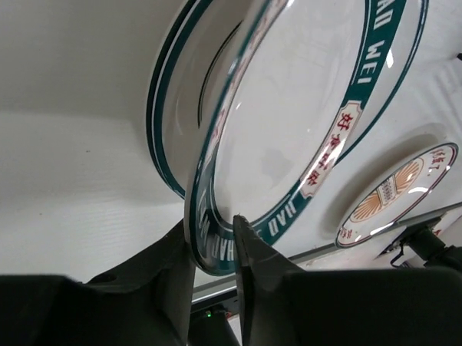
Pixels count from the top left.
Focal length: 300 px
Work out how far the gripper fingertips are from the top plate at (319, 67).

The gap is 11.1 cm.

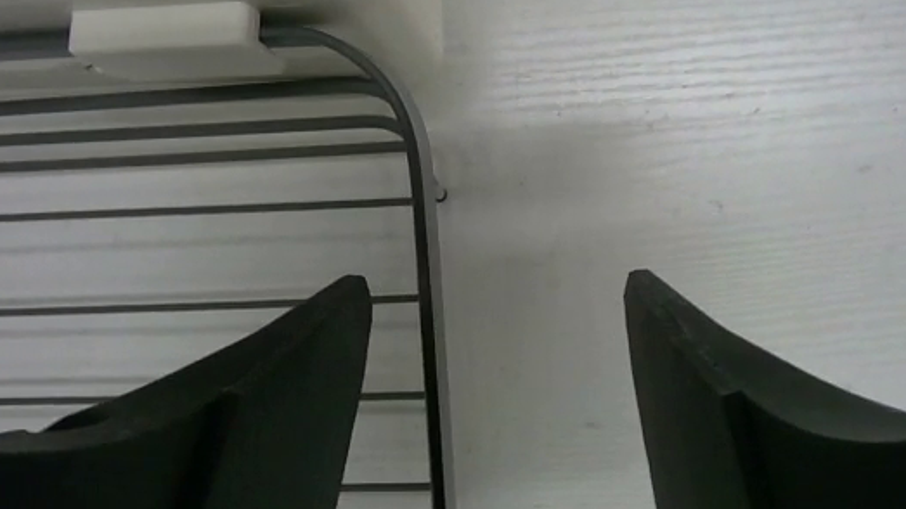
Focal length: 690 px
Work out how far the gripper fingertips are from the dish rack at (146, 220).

The gap is 15.2 cm.

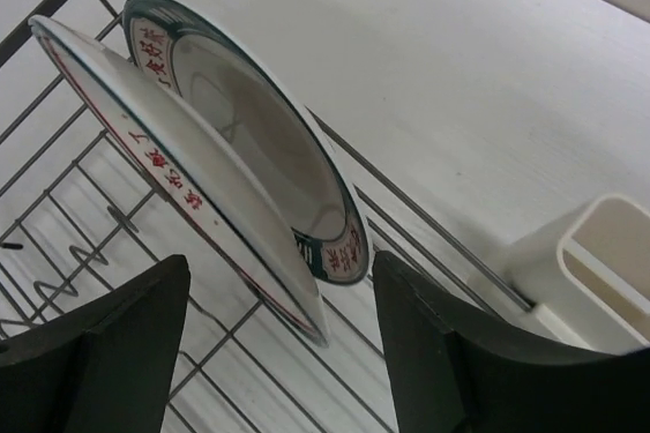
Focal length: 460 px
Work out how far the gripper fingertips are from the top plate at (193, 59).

The gap is 10.7 cm.

